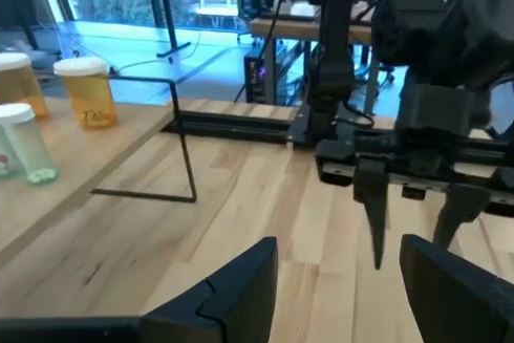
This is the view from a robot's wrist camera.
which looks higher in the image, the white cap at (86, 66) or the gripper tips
the white cap at (86, 66)

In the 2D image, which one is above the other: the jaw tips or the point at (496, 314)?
the jaw tips

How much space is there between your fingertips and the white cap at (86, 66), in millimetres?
353

